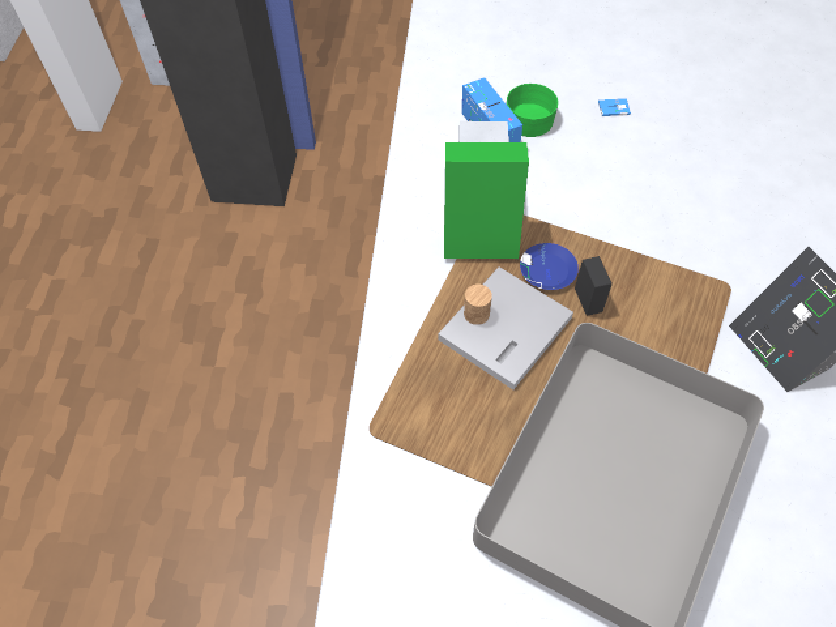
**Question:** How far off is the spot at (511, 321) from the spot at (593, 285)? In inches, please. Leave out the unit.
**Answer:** 5.2

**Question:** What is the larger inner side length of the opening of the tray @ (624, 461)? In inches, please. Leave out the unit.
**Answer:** 13.6

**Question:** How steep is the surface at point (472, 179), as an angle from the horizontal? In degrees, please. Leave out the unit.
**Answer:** 78

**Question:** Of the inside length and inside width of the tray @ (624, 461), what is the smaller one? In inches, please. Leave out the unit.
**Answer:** 10.5

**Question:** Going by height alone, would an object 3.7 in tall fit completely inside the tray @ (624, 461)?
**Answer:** No

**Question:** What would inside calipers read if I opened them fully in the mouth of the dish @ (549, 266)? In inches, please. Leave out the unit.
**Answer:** 3.5

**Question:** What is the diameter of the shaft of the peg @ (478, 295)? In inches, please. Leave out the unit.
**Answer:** 1.5

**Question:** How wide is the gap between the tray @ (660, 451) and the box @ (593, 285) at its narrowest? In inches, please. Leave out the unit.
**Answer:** 2.0

